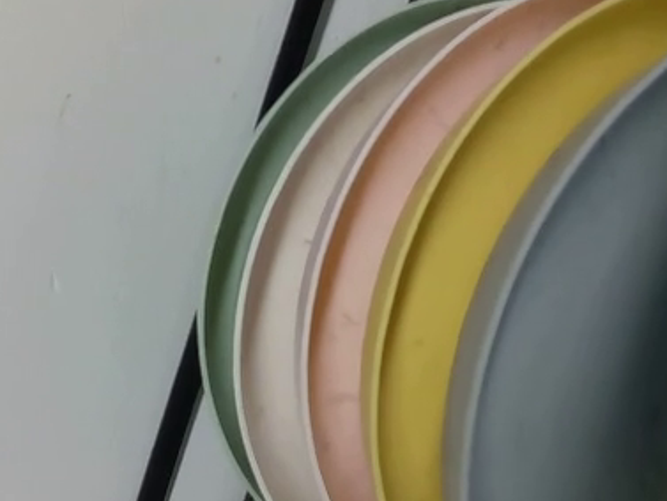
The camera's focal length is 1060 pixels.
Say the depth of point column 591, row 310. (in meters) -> Looks like 0.251 meters.
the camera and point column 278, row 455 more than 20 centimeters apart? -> Yes.
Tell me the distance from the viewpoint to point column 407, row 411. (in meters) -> Maybe 0.251 meters.
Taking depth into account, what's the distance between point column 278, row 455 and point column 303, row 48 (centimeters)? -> I get 21.3 centimeters.
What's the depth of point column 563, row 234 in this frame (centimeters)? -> Estimated at 24.2 centimeters.
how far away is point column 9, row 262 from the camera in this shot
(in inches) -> The depth is 15.8 inches.
